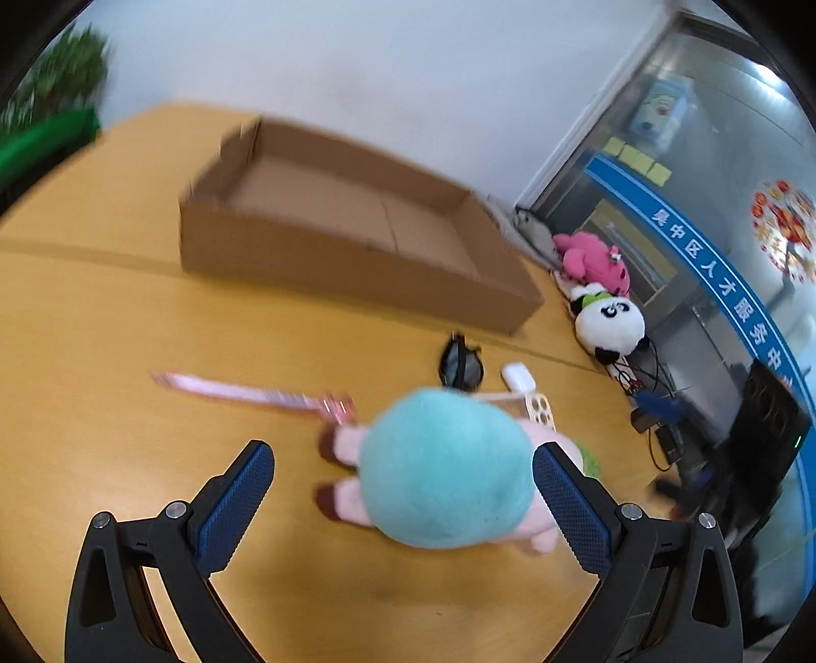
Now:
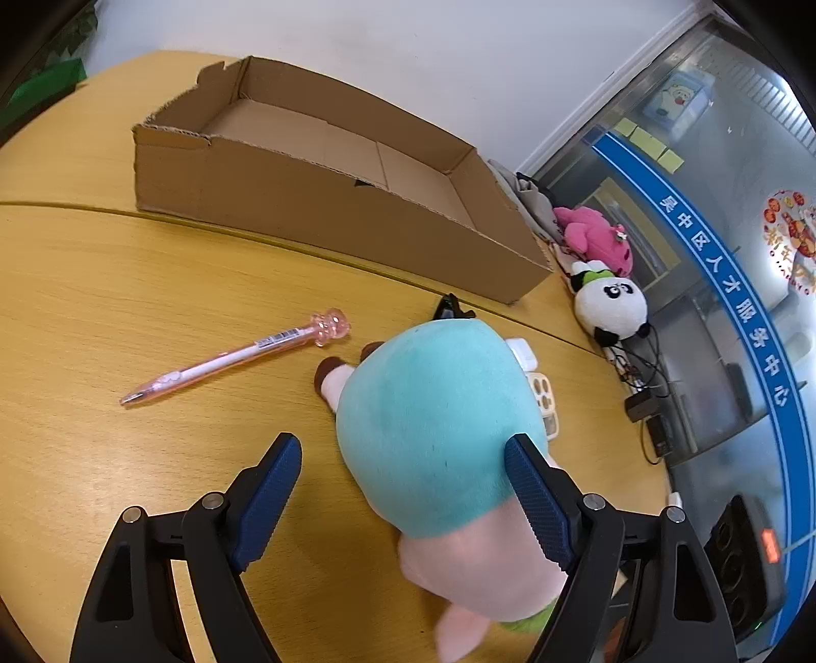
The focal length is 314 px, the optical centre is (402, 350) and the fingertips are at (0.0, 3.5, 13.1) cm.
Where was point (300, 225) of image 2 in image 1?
[323, 279]
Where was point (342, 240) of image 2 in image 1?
[359, 292]
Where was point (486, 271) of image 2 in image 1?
[486, 309]
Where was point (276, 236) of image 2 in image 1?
[302, 285]
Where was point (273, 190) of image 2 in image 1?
[300, 256]
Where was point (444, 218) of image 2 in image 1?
[445, 271]
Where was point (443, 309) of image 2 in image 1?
[452, 347]
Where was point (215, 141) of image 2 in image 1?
[251, 219]
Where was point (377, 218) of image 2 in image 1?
[388, 275]
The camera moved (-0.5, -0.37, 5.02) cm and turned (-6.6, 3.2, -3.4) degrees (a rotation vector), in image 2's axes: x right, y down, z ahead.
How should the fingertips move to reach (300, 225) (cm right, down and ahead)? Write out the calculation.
Match in image 1: (323, 279)
Lens distortion: too large to triangulate
Depth ≈ 22.9 cm
Right of the camera ≈ -8.3 cm
Down from the camera ≈ -10.1 cm
From the fingertips = (right, down, depth) - fingertips = (-8.3, -10.1, 22.9) - (0.0, 3.5, 13.1) = (-8.3, -13.6, 9.8) cm
Would closing now pinch that exact spot? no
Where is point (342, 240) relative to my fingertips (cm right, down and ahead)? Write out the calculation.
Match in image 1: (359, 292)
Lens distortion: too large to triangulate
Depth ≈ 25.3 cm
Right of the camera ≈ -5.2 cm
Down from the camera ≈ -9.4 cm
From the fingertips = (right, down, depth) - fingertips = (-5.2, -9.4, 25.3) - (0.0, 3.5, 13.1) = (-5.2, -12.9, 12.2) cm
Would closing now pinch that exact spot? no
